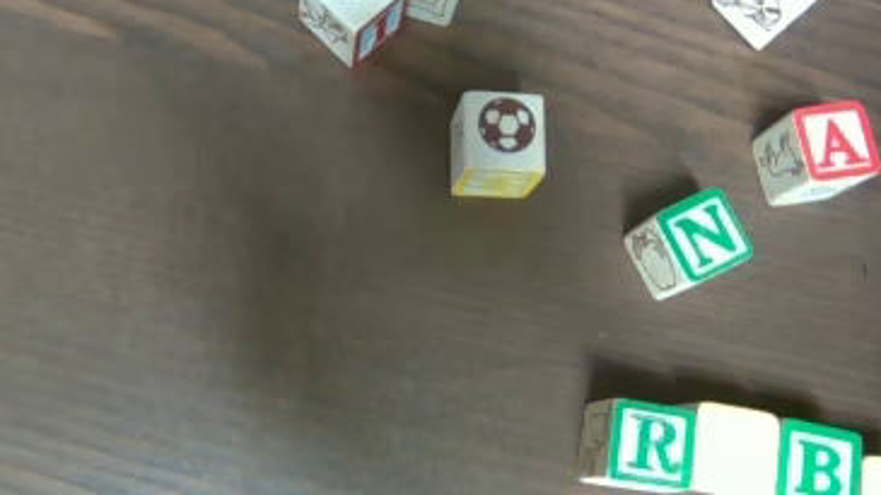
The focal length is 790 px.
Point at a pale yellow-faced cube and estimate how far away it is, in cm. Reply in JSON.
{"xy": [498, 119], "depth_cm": 28.3}
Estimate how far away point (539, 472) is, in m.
0.29
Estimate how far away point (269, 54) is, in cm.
31.3
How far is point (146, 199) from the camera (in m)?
0.30
